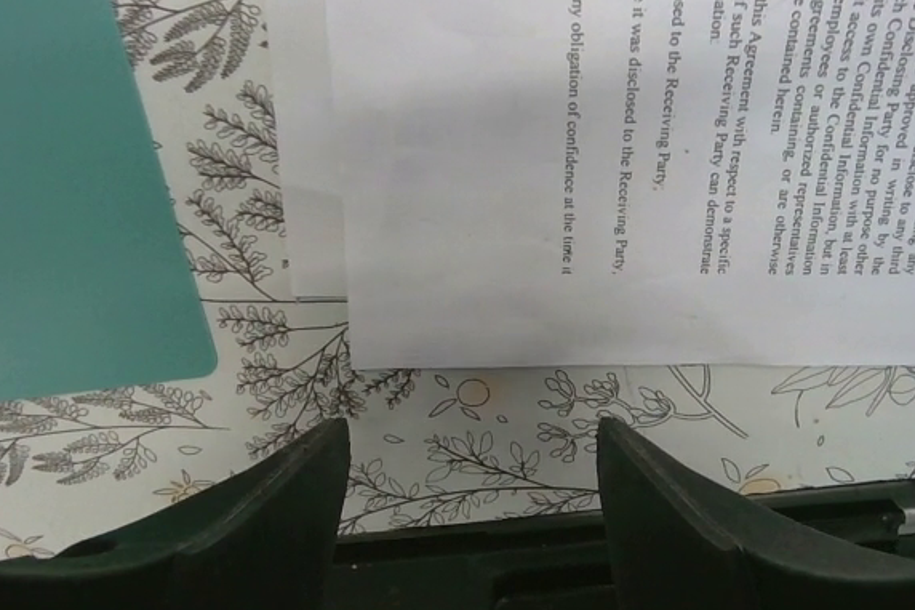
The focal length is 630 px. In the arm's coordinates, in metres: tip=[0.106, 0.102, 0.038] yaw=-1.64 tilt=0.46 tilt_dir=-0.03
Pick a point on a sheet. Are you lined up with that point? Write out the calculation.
Sheet: pixel (296, 24)
Spot straight below the gripper: (475, 381)
Gap right in the picture ≈ -0.039 m
Gap up in the picture ≈ 0.089 m
Picture right, in the arm's axes = (cos(yaw), sin(yaw)) = (cos(-1.64), sin(-1.64)) = (-0.069, -0.998)
Picture up, in the arm's axes = (-sin(yaw), cos(yaw)) = (0.998, -0.069)
Move = gap right * picture right + gap up * picture up = -0.039 * (-0.069, -0.998) + 0.089 * (0.998, -0.069) = (0.092, 0.033) m
Target = tip + move = (0.106, 0.102) + (0.092, 0.033) = (0.198, 0.135) m
Length of the move = sqrt(0.092^2 + 0.033^2) = 0.098 m
Lined up (within 0.02 m)? 0.098 >= 0.02, so no
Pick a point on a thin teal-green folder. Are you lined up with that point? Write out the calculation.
Thin teal-green folder: pixel (80, 288)
Spot straight below the gripper: (475, 381)
Gap right in the picture ≈ -0.104 m
Gap up in the picture ≈ 0.028 m
Picture right, in the arm's axes = (cos(yaw), sin(yaw)) = (cos(-1.64), sin(-1.64)) = (-0.069, -0.998)
Picture up, in the arm's axes = (-sin(yaw), cos(yaw)) = (0.998, -0.069)
Move = gap right * picture right + gap up * picture up = -0.104 * (-0.069, -0.998) + 0.028 * (0.998, -0.069) = (0.035, 0.102) m
Target = tip + move = (0.106, 0.102) + (0.035, 0.102) = (0.141, 0.204) m
Length of the move = sqrt(0.035^2 + 0.102^2) = 0.108 m
Lined up (within 0.02 m)? 0.108 >= 0.02, so no
